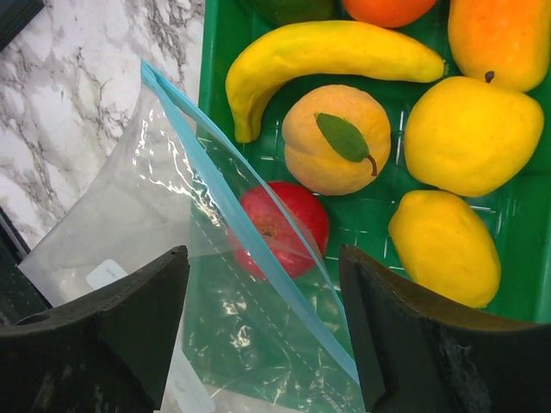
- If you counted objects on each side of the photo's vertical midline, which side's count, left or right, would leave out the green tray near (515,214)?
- left
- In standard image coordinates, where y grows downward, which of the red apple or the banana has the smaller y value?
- the banana
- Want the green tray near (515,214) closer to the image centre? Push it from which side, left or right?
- right
